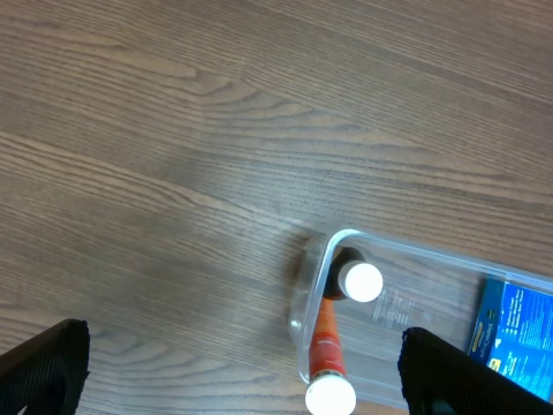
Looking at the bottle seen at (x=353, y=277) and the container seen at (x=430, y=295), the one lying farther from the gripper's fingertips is the container.
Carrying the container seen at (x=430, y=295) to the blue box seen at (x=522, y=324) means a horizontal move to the right in the frame.
